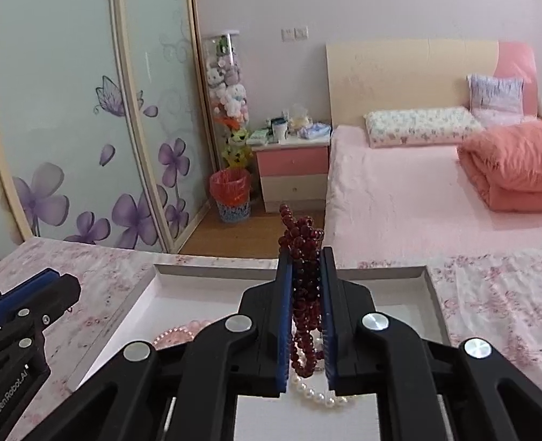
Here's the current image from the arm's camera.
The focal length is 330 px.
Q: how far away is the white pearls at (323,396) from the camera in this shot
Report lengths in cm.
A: 24.5
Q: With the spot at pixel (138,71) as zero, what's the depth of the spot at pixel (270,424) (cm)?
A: -123.5
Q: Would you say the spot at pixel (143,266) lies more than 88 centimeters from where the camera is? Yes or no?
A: No.
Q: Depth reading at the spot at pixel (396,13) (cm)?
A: 169.3
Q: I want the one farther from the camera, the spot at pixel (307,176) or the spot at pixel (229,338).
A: spot at pixel (307,176)
